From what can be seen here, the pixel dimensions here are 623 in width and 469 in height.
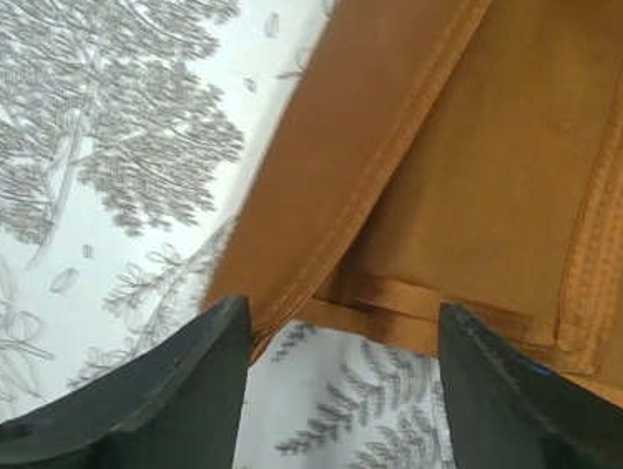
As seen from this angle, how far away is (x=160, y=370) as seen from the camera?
101 mm

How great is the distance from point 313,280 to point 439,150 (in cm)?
6.1

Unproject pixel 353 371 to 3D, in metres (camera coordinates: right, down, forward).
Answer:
(0.013, 0.043, 0.205)

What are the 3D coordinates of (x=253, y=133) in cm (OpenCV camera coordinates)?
(-1.8, -3.1, 20.2)

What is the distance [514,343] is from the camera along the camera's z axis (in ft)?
0.64

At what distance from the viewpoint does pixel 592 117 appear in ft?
0.66

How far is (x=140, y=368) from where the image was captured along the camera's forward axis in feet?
0.33

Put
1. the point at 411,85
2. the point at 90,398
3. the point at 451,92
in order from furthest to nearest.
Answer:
1. the point at 451,92
2. the point at 411,85
3. the point at 90,398

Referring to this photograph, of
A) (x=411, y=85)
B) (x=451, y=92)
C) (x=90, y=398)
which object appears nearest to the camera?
(x=90, y=398)

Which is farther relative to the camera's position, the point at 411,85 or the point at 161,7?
the point at 161,7

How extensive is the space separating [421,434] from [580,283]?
0.07 meters

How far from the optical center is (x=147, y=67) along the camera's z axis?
200 millimetres

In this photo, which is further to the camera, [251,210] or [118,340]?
[118,340]

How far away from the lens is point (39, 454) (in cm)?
6.2

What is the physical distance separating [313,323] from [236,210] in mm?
42

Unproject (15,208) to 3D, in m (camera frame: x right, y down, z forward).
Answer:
(-0.088, -0.008, 0.198)

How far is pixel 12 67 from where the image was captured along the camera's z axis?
0.647ft

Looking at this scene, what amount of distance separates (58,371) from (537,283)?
147 mm

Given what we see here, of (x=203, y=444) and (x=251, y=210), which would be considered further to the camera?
(x=251, y=210)

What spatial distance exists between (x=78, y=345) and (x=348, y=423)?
0.282 ft

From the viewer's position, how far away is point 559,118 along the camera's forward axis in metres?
0.20

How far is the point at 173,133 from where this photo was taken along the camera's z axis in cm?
20.0

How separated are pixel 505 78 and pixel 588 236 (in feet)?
0.18
